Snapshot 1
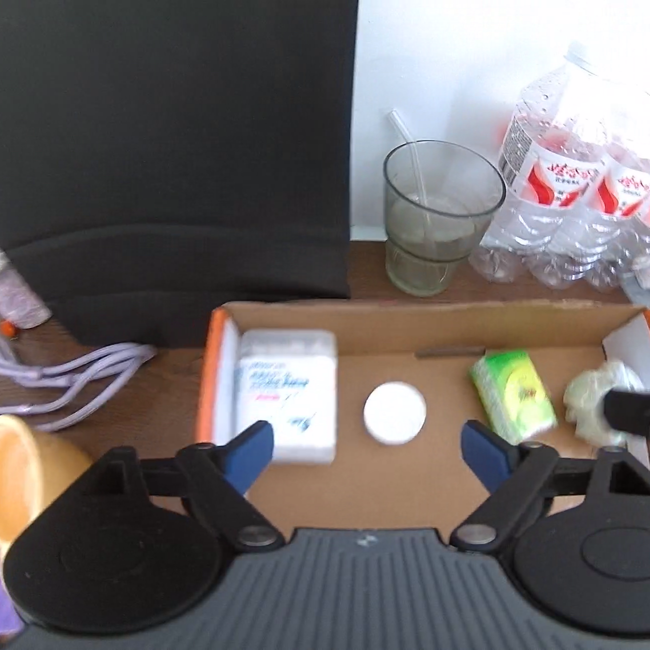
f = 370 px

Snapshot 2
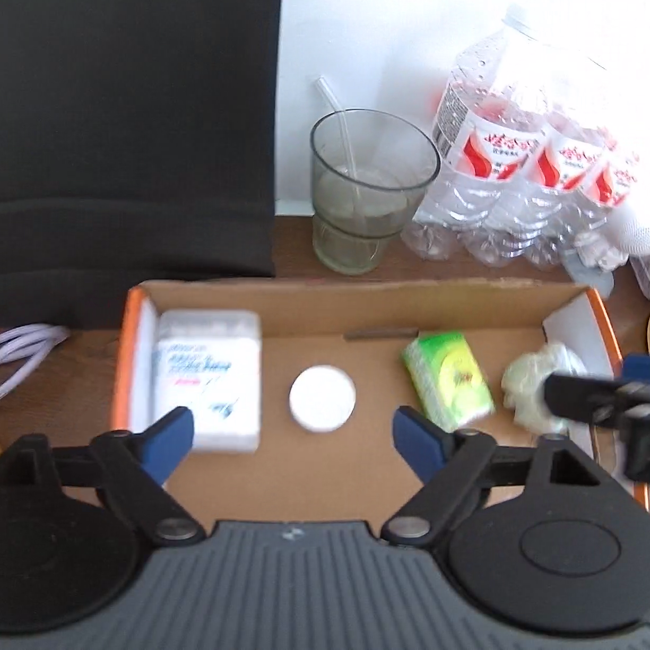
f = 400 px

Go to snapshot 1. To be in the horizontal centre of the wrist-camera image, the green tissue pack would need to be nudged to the left.
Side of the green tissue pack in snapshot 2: right.
